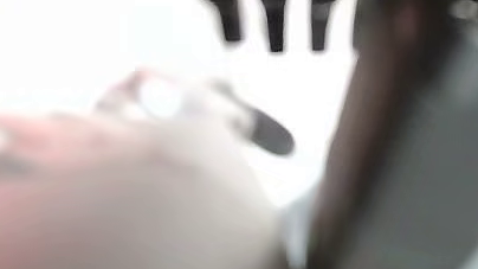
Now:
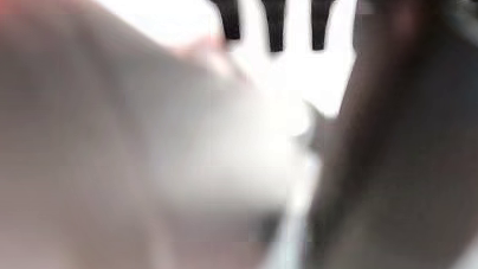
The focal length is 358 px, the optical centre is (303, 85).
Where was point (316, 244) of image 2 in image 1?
on the gripper
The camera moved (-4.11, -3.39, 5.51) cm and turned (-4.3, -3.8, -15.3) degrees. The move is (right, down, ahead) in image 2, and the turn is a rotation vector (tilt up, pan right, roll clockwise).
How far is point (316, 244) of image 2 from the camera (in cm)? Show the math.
Match in image 1: it moves with the camera, so can't triangulate
Estimated depth ≈ 9.3 cm
